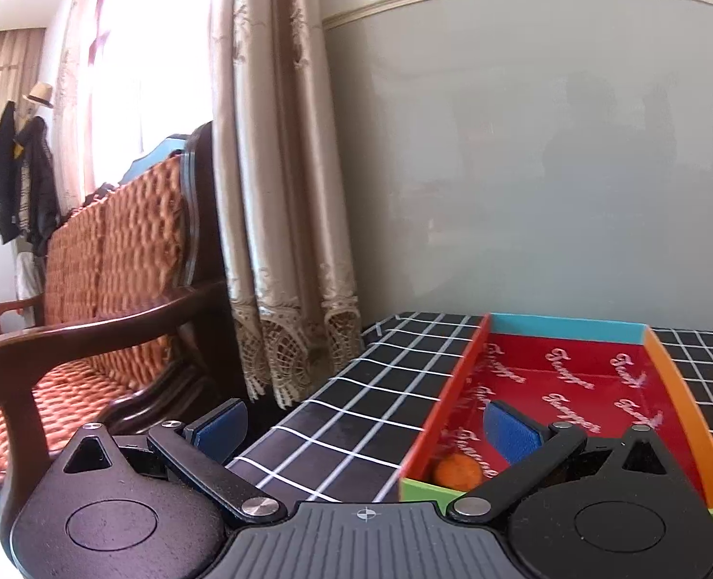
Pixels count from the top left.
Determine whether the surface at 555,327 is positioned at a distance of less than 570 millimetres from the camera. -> yes
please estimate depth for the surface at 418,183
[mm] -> 541 millimetres
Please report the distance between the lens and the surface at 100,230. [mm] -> 862 millimetres
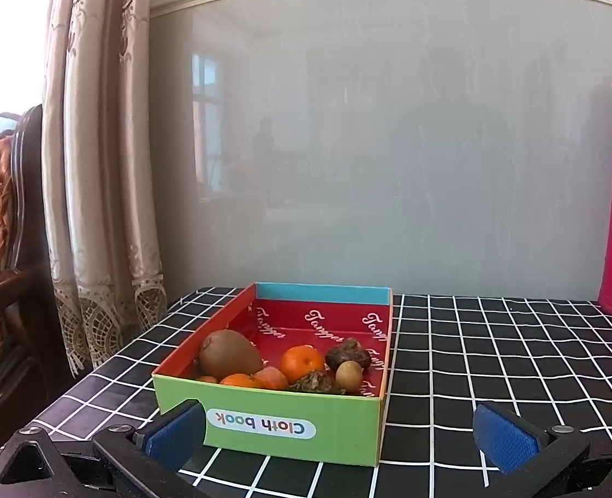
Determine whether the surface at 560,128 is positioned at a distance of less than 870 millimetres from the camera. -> yes
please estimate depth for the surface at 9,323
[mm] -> 622 millimetres
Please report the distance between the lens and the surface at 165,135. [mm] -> 703 millimetres
